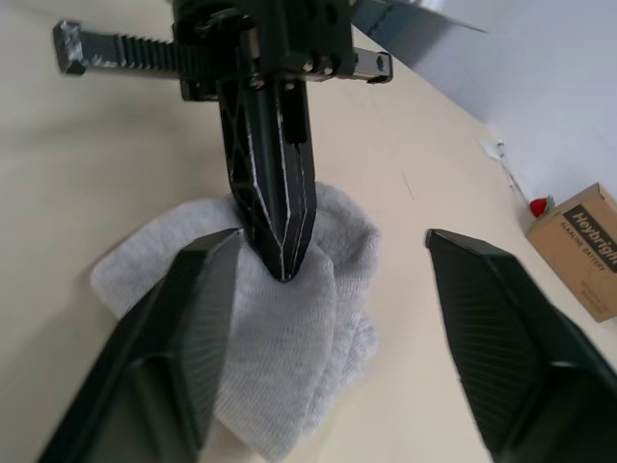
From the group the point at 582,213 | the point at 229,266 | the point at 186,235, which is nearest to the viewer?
the point at 229,266

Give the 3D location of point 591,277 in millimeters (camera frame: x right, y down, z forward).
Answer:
(365, 60, 479)

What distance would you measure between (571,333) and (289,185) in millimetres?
96

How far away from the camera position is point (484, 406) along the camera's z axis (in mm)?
73

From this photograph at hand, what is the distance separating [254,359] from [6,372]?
0.062m

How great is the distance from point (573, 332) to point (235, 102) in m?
0.119

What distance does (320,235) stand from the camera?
16.9cm

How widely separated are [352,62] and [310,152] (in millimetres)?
35

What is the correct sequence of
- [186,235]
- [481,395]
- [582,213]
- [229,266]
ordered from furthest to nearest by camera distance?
[582,213] → [186,235] → [229,266] → [481,395]

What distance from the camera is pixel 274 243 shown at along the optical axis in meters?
0.140

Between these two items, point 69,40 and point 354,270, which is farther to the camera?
point 354,270

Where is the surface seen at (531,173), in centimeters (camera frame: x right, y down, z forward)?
(41.6, -10.8, 69.6)

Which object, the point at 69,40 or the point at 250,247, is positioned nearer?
the point at 69,40

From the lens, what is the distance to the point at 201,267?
7.3cm

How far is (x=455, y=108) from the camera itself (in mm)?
750

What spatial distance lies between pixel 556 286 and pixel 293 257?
444 millimetres

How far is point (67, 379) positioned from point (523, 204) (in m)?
0.669

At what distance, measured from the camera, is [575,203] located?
19.14 inches

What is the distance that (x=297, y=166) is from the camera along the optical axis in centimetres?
14.0

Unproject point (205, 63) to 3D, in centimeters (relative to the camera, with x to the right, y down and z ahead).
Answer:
(-3.6, -5.9, 13.1)

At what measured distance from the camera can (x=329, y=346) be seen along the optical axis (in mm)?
122

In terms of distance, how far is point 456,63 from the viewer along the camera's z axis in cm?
88.3

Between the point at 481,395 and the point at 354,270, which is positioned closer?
the point at 481,395
